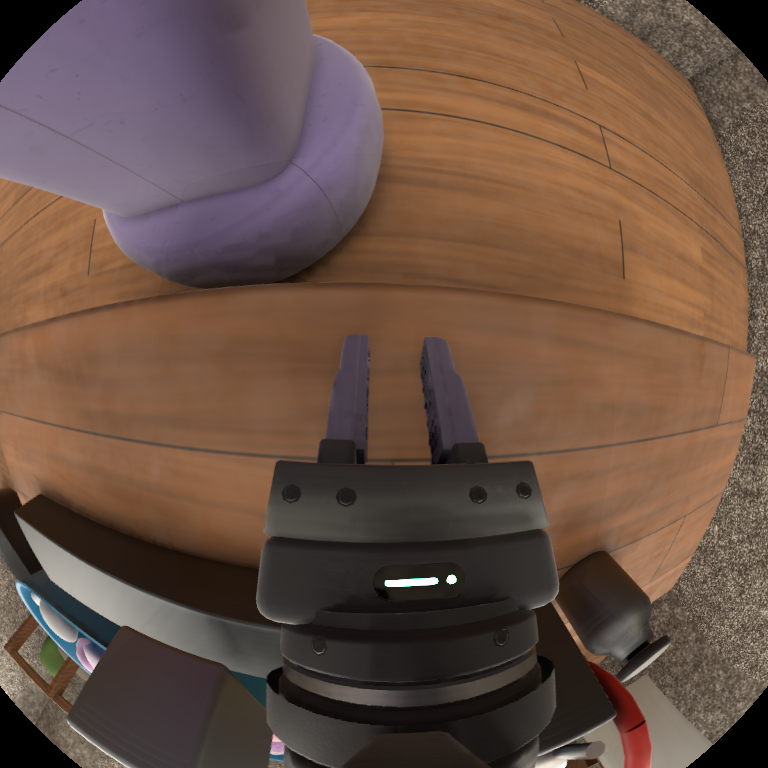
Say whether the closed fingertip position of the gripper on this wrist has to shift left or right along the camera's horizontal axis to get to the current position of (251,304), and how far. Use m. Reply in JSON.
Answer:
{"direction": "left", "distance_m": 0.084}

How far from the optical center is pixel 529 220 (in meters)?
0.434

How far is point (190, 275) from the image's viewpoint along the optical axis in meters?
0.285

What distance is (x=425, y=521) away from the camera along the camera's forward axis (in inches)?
2.39

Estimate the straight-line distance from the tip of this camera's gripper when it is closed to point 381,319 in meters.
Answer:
0.043

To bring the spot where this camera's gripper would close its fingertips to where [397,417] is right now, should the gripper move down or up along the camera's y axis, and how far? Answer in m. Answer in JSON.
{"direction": "down", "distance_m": 0.035}

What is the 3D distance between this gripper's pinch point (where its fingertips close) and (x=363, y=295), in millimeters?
52

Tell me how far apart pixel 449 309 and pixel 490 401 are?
0.209 ft

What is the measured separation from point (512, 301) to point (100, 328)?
1.003ft

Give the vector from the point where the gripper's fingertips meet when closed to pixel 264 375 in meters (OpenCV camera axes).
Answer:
(-0.078, 0.010, 0.040)

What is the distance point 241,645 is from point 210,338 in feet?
0.779

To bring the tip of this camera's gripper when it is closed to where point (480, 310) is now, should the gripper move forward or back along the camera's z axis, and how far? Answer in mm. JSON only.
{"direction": "forward", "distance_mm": 38}

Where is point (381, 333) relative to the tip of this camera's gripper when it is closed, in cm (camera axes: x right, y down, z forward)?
(-0.6, -1.4, 3.8)

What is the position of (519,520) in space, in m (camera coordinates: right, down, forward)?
(0.033, 0.033, 0.061)

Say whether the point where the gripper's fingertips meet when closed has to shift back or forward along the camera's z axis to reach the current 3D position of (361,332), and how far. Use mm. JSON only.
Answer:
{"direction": "forward", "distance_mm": 38}

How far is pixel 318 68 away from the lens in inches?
7.75

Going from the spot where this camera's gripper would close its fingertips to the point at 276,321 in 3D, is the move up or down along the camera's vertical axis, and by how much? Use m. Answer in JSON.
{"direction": "up", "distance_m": 0.022}

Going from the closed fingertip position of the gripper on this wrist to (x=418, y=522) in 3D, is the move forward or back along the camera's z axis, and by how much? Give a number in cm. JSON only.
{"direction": "back", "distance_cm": 6.9}

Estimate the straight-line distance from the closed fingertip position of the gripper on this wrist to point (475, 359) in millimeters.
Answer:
67

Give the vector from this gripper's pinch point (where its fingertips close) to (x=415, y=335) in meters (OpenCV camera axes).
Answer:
(0.013, -0.013, 0.040)
